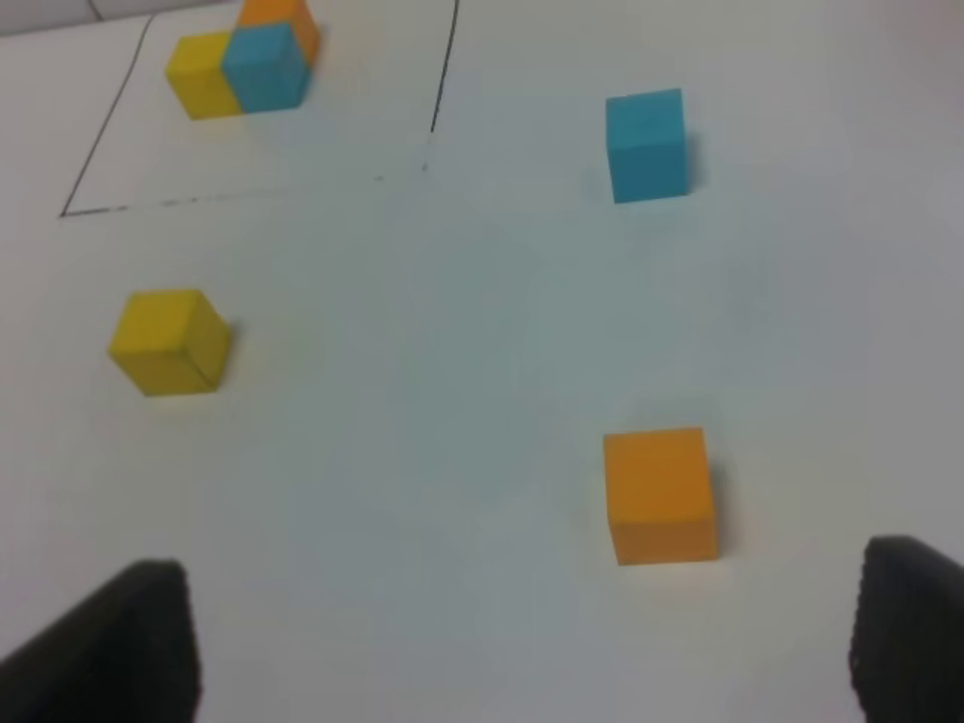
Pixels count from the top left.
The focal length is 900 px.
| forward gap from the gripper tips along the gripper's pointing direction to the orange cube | 0.21 meters |
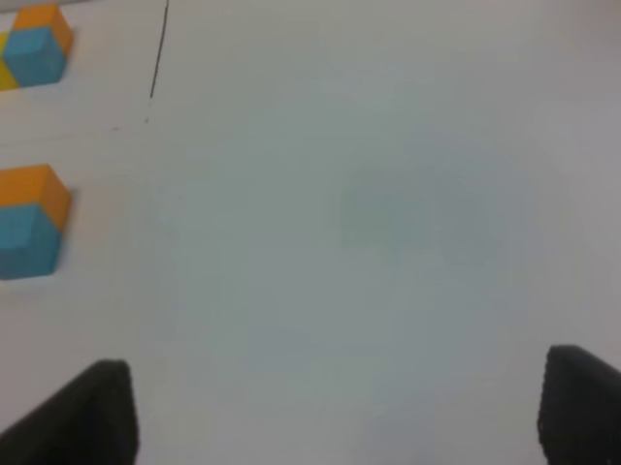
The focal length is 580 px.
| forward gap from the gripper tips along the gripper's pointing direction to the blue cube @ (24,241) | 0.28 meters |
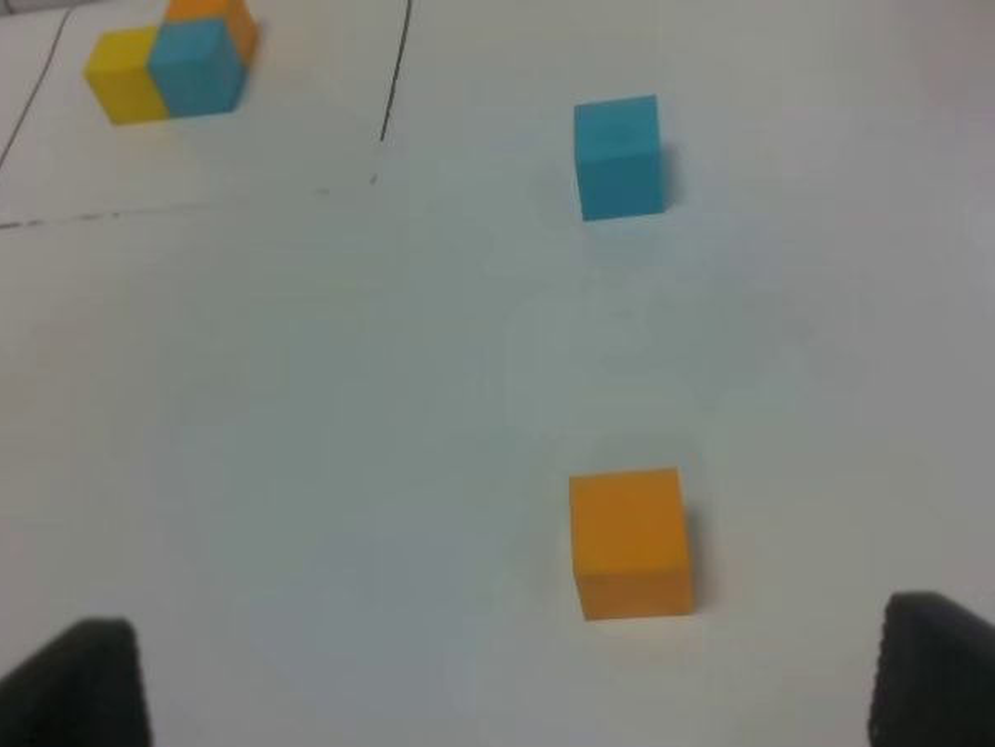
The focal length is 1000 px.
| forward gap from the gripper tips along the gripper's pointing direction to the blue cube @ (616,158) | 0.38 meters |
